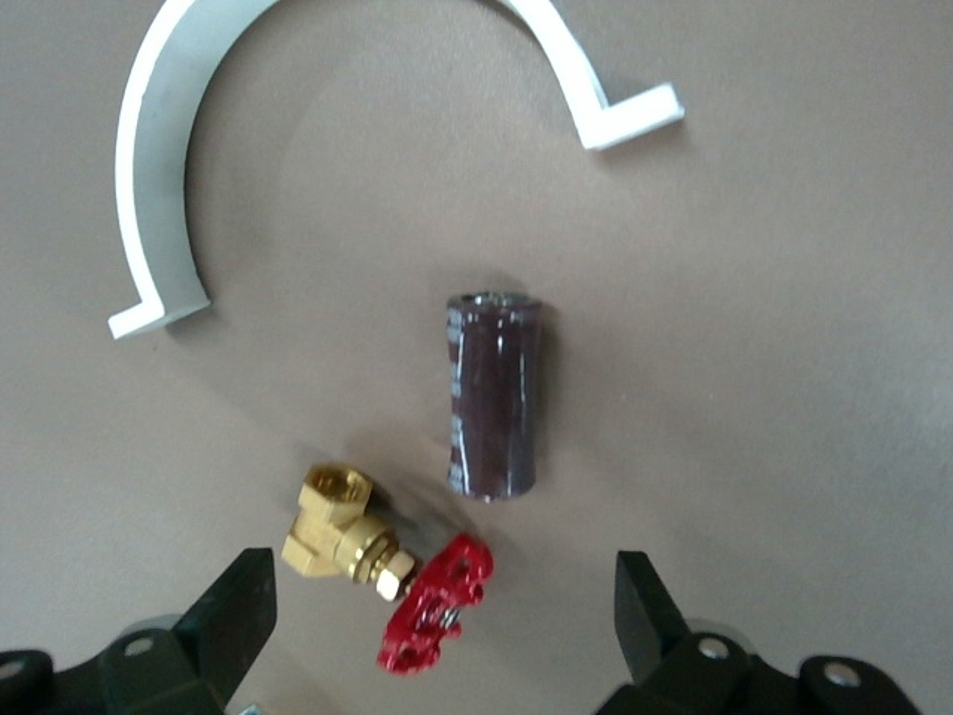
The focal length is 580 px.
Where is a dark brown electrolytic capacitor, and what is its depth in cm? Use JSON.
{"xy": [492, 326], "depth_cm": 16.7}
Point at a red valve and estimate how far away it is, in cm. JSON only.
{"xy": [448, 584], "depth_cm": 18.0}
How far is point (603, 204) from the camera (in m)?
0.18
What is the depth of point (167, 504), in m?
0.25
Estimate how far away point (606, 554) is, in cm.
20.7
